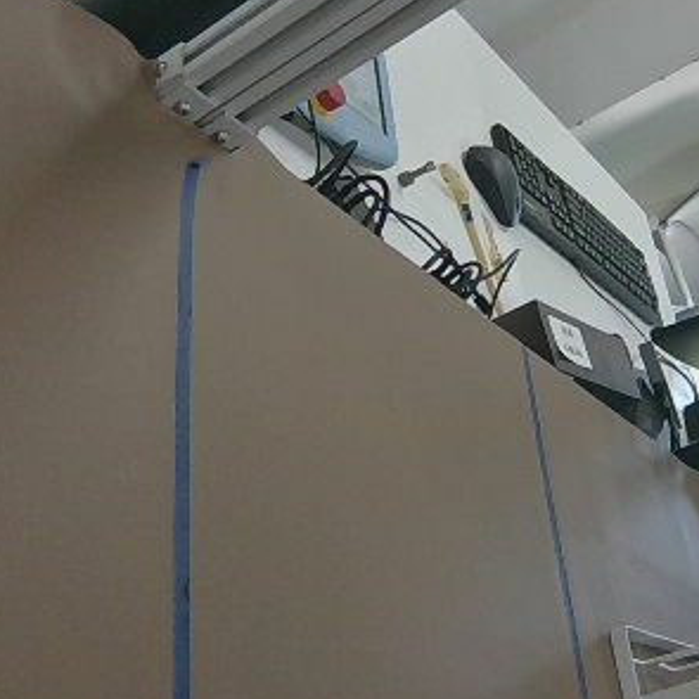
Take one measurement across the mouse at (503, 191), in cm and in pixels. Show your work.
Actual size: about 10.3 cm
Endpoints: (474, 145), (520, 217)
Size in the image = sqrt((520 - 474)^2 + (217 - 145)^2) = 85 px
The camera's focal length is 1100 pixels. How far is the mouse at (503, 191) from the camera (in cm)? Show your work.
Distance from the camera = focal length * actual size / size in the image = 1100 * 10.3 / 85 = 133.3 cm
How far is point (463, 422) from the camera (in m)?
0.809
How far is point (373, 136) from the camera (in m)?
1.055
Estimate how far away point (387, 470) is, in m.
0.697
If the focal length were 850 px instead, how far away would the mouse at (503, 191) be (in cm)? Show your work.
Distance from the camera = focal length * actual size / size in the image = 850 * 10.3 / 85 = 103.0 cm
